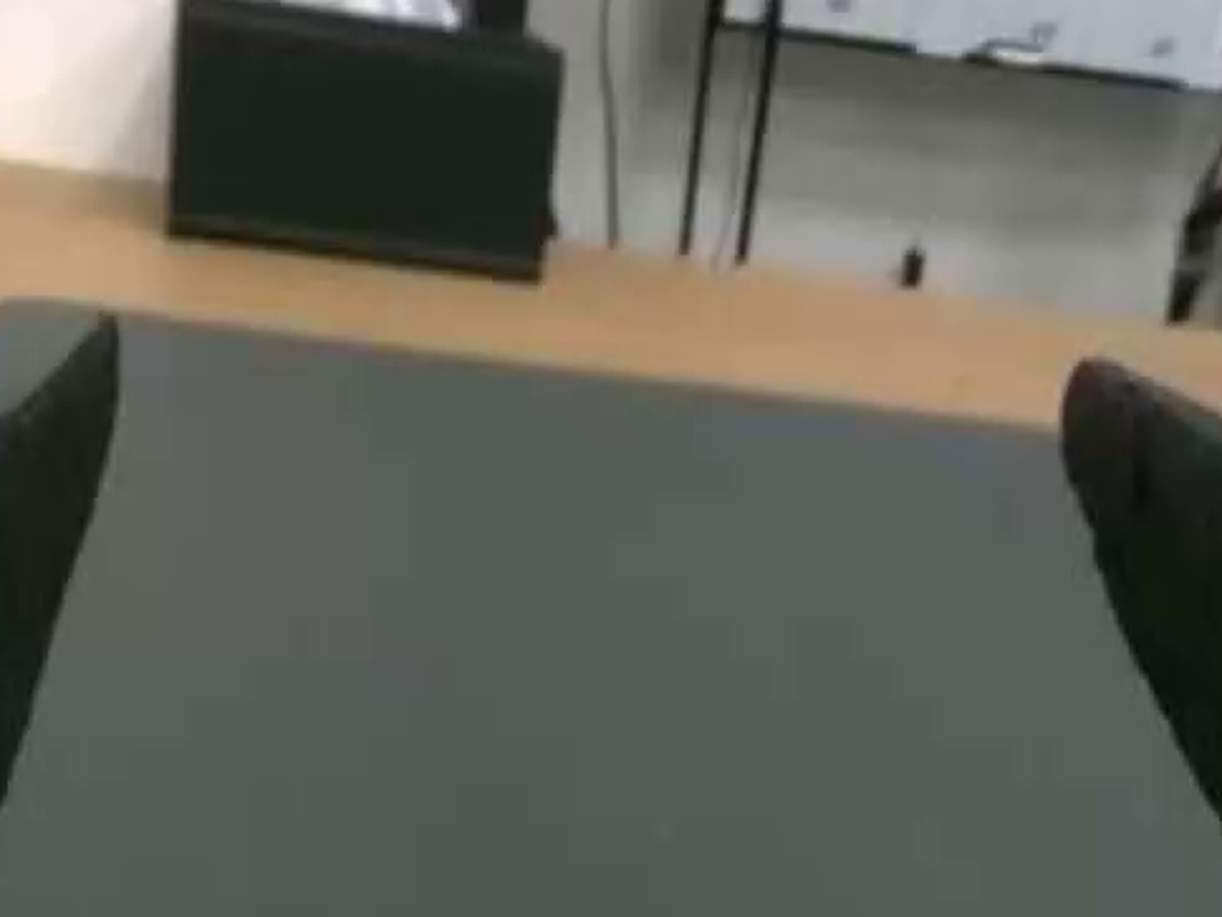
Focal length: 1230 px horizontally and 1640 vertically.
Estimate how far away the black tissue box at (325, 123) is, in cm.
64.2
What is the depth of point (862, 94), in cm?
311.3
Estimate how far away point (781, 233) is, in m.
3.159
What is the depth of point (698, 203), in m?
3.157
